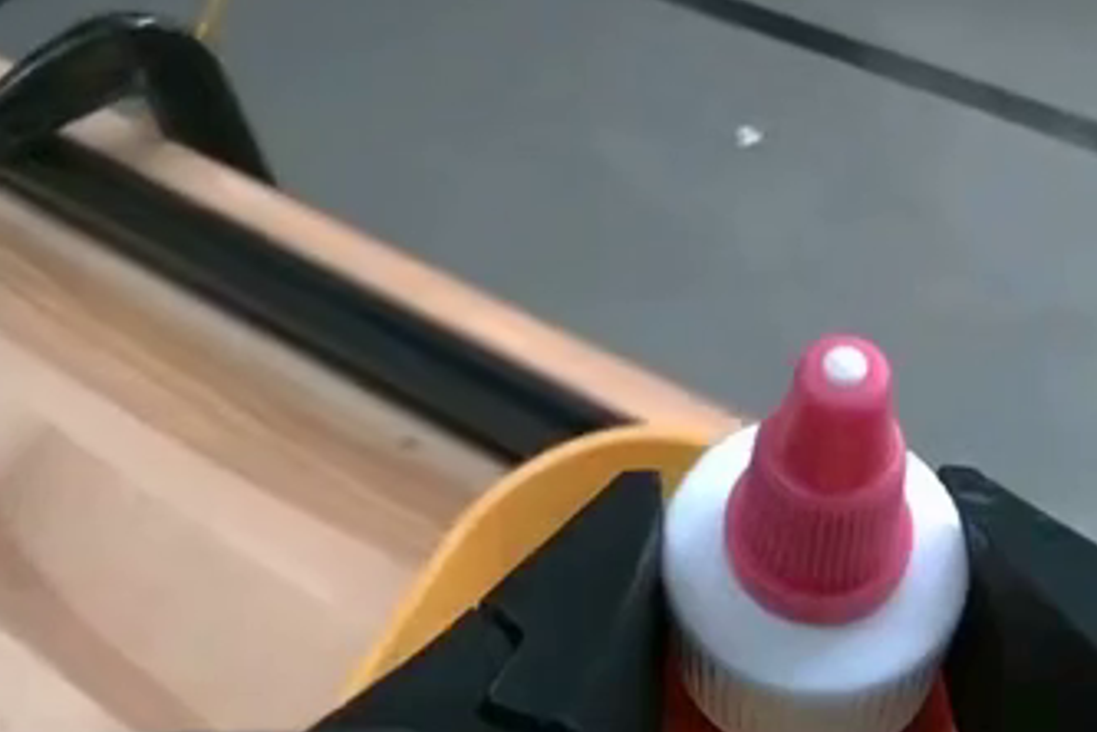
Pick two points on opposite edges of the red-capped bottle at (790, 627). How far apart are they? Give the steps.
Physical span ≈ 2.2 cm
Edge pixels: (675, 626), (949, 630)
Span in the image = √((949 − 675)² + (630 − 626)²) = 274 px
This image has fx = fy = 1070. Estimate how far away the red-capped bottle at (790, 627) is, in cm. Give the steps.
Depth = focal length × physical span ÷ span in the image = 1070 × 2.2 ÷ 274 = 8.6 cm
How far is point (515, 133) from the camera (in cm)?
162.2
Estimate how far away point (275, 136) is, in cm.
162.0
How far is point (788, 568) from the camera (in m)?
0.082
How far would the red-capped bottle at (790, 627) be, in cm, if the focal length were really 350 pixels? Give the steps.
Depth = focal length × physical span ÷ span in the image = 350 × 2.2 ÷ 274 = 2.8 cm
